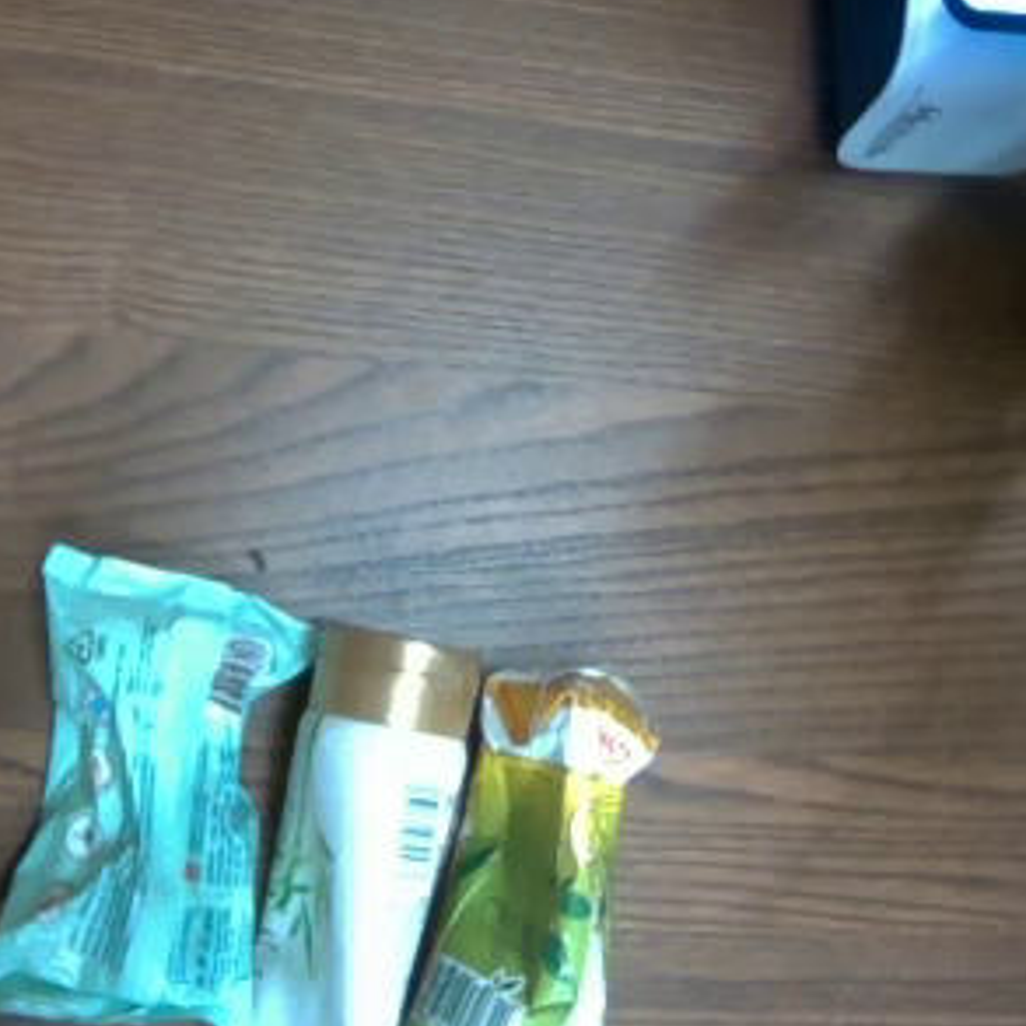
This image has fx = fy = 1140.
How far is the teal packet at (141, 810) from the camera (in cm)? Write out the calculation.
True size ≈ 12.3 cm
Opposite edges: (97, 1019), (191, 577)
Size in pixels = √((191 - 97)² + (1019 - 577)²) = 452 px
Distance from the camera = focal length × true size / size in pixels = 1140 × 12.3 / 452 = 31.0 cm
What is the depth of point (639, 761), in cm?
32.7
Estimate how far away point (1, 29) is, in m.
0.36
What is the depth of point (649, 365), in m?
0.39
